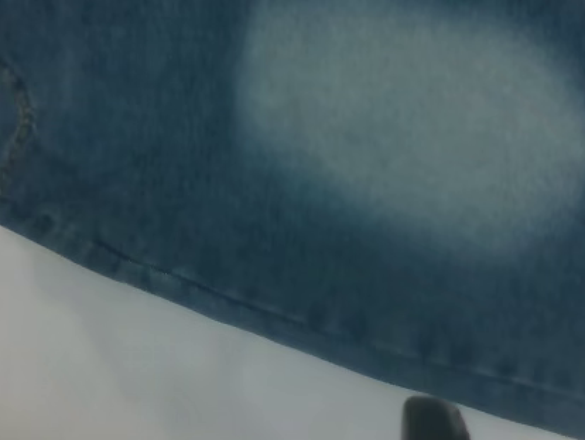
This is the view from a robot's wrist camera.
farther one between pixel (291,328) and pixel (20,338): Pixel (20,338).
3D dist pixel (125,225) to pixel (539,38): 22.5 cm.
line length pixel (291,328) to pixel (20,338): 17.2 cm.
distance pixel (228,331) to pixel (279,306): 3.5 cm.
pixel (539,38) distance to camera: 36.6 cm.
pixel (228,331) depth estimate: 42.8 cm.
